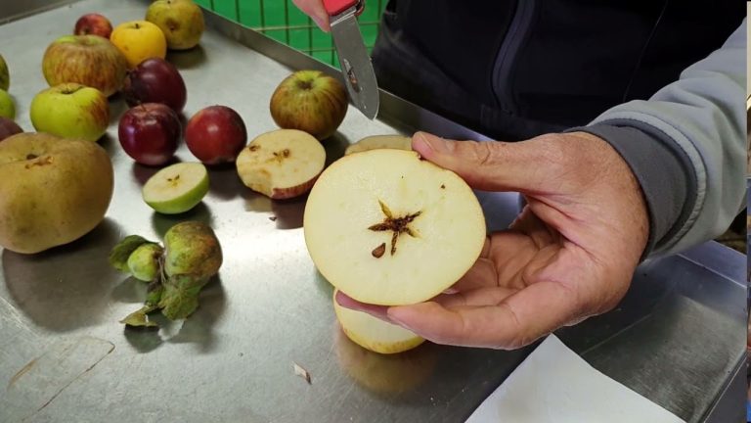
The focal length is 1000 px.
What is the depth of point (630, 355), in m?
0.780
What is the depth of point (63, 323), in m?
0.783
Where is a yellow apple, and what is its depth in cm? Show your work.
Location: (139, 41)
Edge pixels: (110, 35), (166, 47)
Apparent size = √((166 − 110)² + (47 − 35)²) = 57 px
Real size ≈ 6.3 cm
Distance = focal length × real size / apparent size = 1000 × 6.3 / 57 = 110.5 cm
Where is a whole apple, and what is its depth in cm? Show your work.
Location: (85, 63)
Edge pixels: (44, 56), (125, 70)
Apparent size = √((125 − 44)² + (70 − 56)²) = 82 px
Real size ≈ 8.4 cm
Distance = focal length × real size / apparent size = 1000 × 8.4 / 82 = 102.4 cm
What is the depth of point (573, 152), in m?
0.725
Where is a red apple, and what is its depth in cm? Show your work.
Location: (150, 133)
Edge pixels: (125, 112), (173, 155)
Apparent size = √((173 − 125)² + (155 − 112)²) = 64 px
Real size ≈ 5.9 cm
Distance = focal length × real size / apparent size = 1000 × 5.9 / 64 = 92.2 cm
